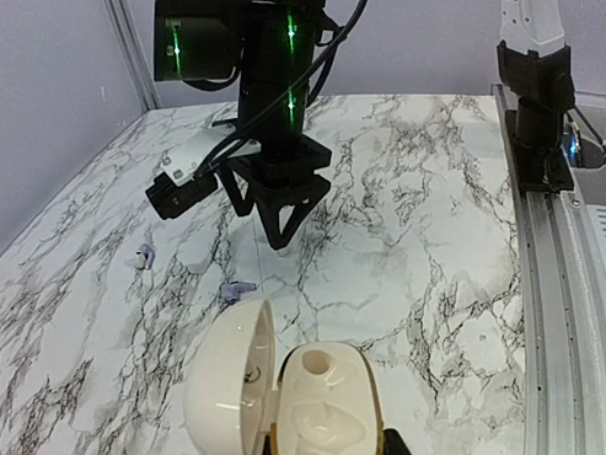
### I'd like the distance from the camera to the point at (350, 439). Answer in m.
0.074 m.

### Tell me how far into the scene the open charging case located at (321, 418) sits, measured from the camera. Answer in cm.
8.0 cm.

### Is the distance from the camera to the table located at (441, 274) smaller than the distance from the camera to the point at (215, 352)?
No.

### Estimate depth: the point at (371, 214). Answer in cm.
43.9 cm.

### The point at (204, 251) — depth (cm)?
44.8 cm.

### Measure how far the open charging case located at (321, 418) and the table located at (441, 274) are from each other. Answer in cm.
30.4 cm.

